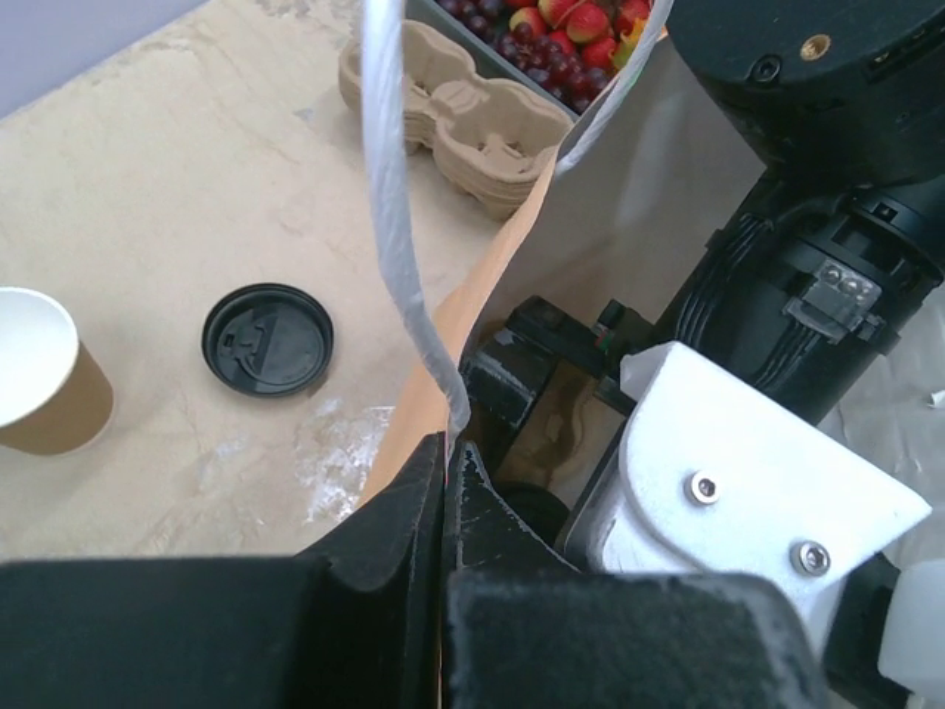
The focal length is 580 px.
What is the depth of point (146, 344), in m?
0.42
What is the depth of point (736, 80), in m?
0.10
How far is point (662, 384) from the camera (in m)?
0.10
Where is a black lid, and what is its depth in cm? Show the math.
Pixel: (267, 343)
Endpoints: (203, 340), (332, 340)
Size in pixels = 332 − 203 = 129 px
Physical size ≈ 9.1 cm
Distance = focal length × physical size / size in pixels = 580 × 9.1 / 129 = 40.9 cm
